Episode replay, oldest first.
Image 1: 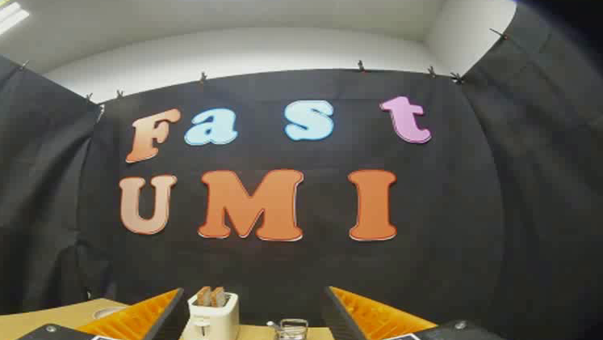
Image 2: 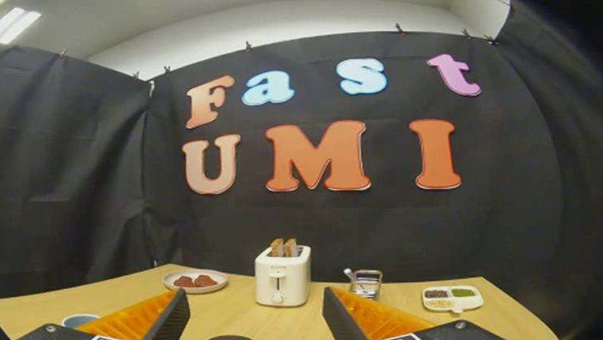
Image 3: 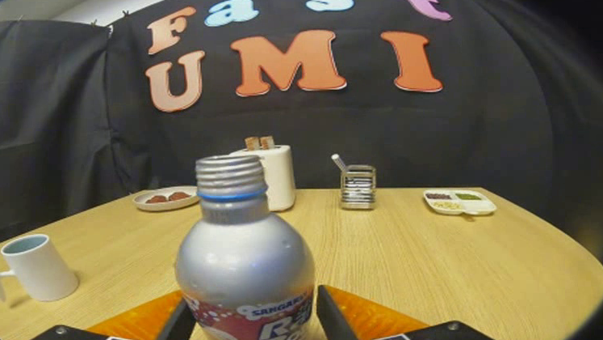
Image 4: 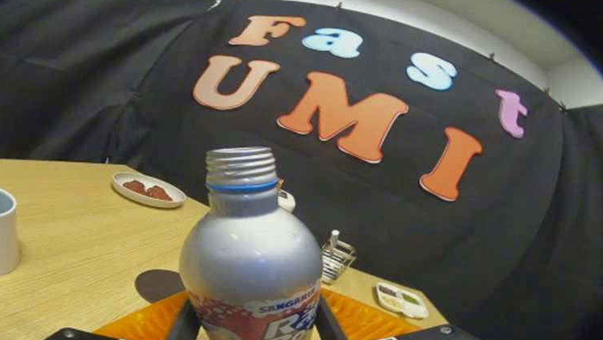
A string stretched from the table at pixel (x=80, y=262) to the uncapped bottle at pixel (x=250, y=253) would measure 11.6 in.
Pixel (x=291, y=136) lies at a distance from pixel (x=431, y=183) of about 20.3 in.
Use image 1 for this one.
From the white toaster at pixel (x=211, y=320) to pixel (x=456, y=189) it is 38.5 in.
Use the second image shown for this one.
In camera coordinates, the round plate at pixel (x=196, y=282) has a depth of 27.9 in.
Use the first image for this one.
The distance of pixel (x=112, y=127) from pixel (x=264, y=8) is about 57.8 in.
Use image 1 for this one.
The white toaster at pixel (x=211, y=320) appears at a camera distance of 19.6 in.
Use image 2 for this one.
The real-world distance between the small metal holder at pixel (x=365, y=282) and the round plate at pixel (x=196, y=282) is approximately 20.3 in.
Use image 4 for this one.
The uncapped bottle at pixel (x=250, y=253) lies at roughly 3.5 in from the camera.
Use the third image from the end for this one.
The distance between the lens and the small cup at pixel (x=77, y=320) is 9.4 in.
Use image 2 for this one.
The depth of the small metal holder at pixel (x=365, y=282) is 24.4 in.
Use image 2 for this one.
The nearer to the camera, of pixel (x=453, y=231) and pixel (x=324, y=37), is pixel (x=453, y=231).
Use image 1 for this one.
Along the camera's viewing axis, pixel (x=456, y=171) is 37.1 in out.
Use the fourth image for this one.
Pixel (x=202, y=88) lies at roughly 37.4 in from the camera.
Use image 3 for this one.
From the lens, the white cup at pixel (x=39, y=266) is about 6.8 in away.
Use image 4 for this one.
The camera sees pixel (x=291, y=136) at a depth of 35.4 in.
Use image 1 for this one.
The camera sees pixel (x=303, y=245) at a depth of 34.4 in.
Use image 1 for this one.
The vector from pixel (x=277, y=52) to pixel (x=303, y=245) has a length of 54.9 in.
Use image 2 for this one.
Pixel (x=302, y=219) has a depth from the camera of 37.2 in.
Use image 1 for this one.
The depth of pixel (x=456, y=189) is 36.1 in.
